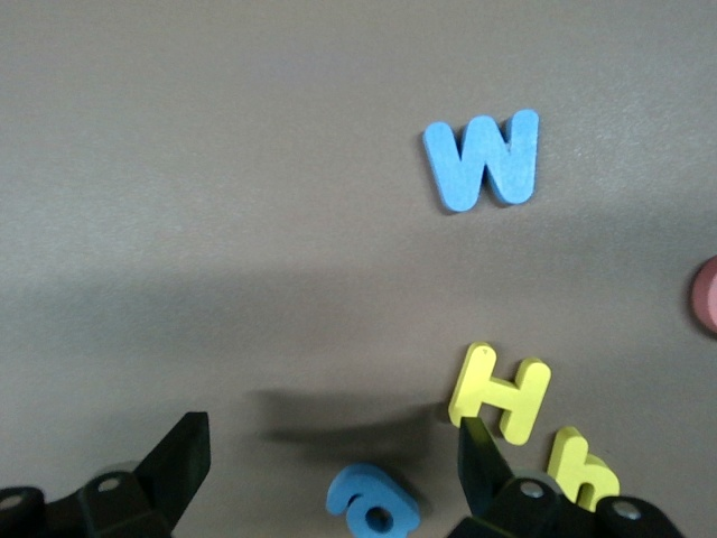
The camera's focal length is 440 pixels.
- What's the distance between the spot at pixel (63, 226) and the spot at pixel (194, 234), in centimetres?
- ~5.2 cm
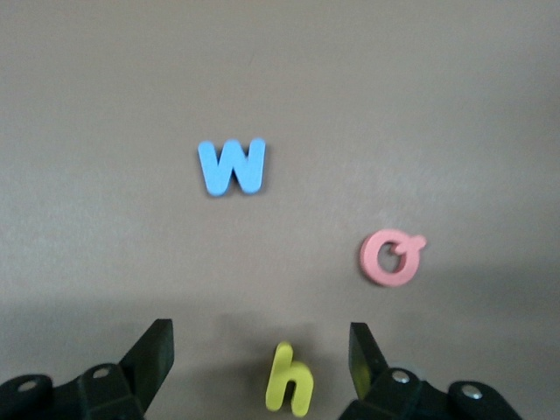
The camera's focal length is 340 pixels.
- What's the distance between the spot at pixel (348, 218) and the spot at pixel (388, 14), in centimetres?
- ~14.0 cm
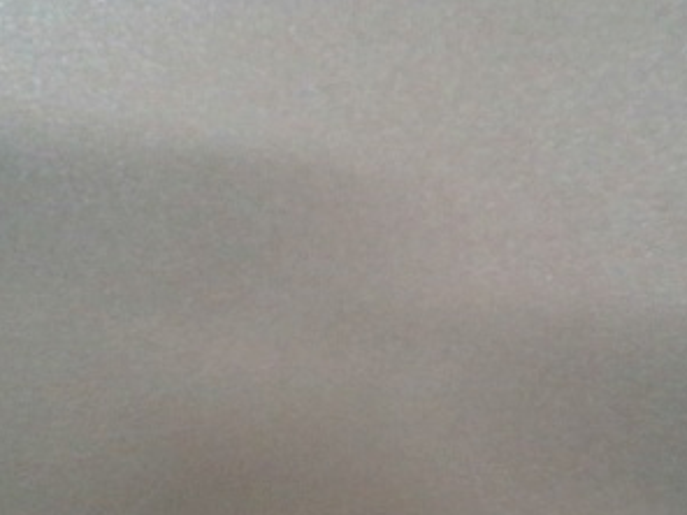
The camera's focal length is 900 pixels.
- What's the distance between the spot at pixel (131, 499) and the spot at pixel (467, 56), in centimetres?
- ~9.1 cm
